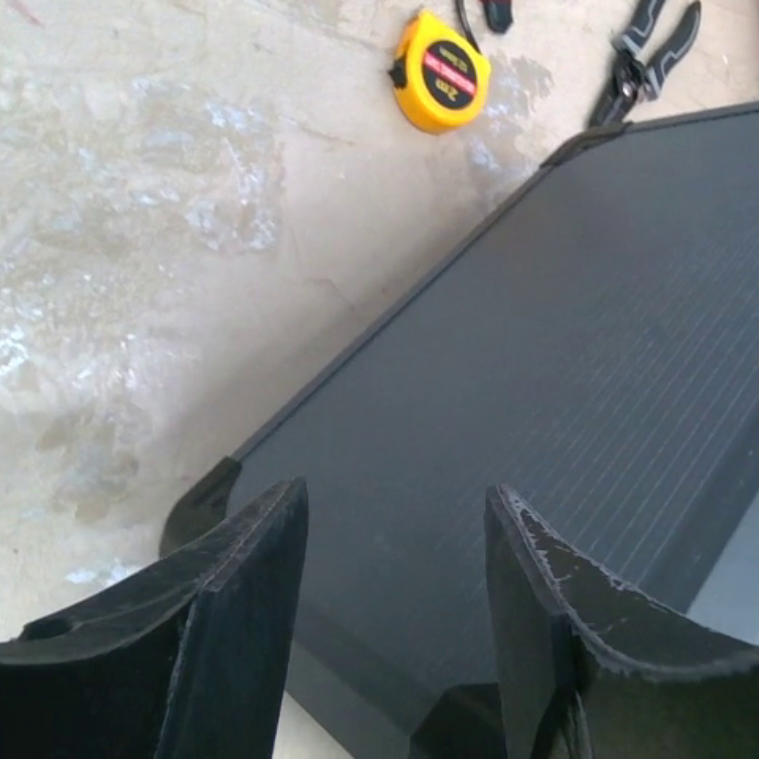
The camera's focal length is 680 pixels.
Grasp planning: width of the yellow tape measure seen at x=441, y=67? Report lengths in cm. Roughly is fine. roughly 6 cm
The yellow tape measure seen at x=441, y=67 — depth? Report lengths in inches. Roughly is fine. roughly 15 in
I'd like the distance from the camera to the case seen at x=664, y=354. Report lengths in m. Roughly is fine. roughly 0.22 m
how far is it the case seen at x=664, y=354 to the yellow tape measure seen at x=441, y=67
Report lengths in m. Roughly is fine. roughly 0.26 m
